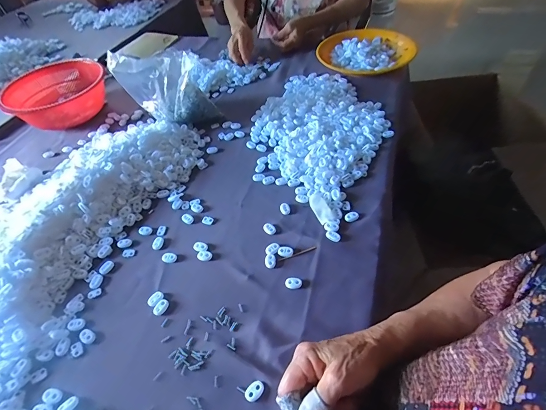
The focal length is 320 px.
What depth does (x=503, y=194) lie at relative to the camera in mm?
646

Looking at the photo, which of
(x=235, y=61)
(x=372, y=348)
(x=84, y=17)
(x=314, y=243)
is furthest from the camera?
(x=84, y=17)

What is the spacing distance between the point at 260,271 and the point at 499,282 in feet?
0.930

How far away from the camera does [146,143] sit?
2.027 feet

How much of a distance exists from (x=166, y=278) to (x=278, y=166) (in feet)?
0.919

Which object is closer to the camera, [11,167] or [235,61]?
[11,167]

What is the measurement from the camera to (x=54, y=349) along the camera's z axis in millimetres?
409

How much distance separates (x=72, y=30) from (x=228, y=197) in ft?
3.490

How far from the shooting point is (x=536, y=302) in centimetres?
23.6

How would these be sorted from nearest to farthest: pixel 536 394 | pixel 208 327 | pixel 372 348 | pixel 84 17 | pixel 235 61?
pixel 536 394
pixel 372 348
pixel 208 327
pixel 235 61
pixel 84 17

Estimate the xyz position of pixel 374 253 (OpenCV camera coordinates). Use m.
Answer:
(0.148, 0.070, 0.463)

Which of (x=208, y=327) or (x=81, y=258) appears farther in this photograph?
(x=81, y=258)

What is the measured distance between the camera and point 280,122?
68.4 cm

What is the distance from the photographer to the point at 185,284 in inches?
18.17

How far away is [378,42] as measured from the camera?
83.6cm

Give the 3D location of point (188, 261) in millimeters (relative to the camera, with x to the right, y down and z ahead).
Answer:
(-129, 86, 486)

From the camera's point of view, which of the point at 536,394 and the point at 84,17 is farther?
the point at 84,17

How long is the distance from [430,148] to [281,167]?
0.535m

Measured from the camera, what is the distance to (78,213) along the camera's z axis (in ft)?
1.726

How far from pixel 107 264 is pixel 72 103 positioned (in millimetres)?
465

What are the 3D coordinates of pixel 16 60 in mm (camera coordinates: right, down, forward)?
(-762, -428, 943)

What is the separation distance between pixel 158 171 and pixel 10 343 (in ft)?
1.078

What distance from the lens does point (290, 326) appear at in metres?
0.402
